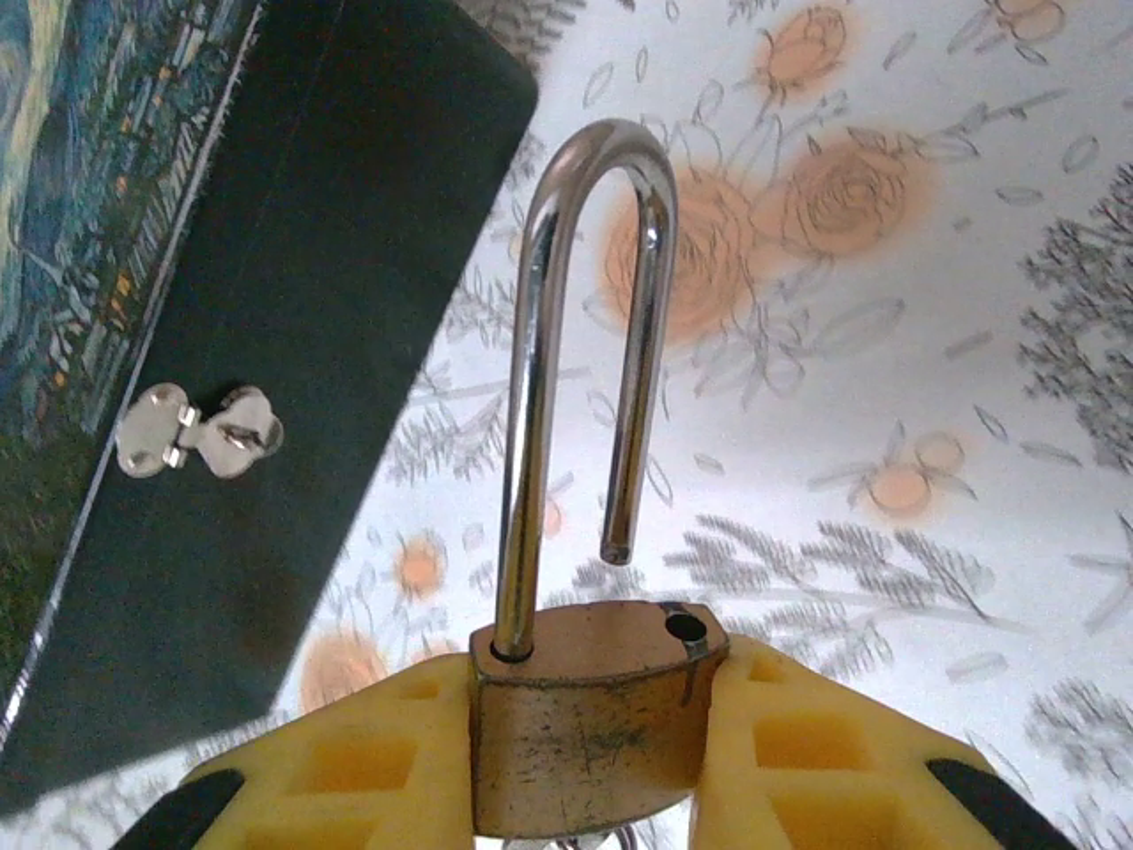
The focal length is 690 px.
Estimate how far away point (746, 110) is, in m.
0.171
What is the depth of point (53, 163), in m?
0.166
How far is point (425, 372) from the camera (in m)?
0.216
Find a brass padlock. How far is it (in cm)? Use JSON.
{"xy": [585, 726], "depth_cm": 7.6}
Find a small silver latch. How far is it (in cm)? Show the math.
Position in the image: (200, 434)
Edge pixels: (117, 429), (282, 432)
Span in the image = sqrt((282 - 117)^2 + (432 - 429)^2) = 165 px
Real span: about 4.0 cm
Distance from the camera = focal length * real span / span in the image = 690 * 4.0 / 165 = 16.7 cm
